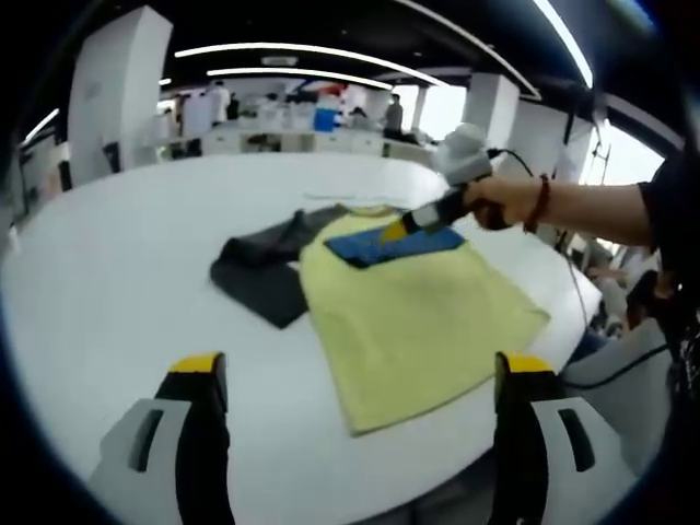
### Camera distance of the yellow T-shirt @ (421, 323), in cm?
27.2 centimeters

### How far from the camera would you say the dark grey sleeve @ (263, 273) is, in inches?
11.5 inches

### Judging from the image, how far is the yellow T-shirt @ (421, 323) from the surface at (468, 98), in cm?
497.9 centimeters

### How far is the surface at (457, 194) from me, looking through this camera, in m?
0.273 meters

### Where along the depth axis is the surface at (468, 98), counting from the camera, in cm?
343.6 centimeters

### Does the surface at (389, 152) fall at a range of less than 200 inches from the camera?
Yes

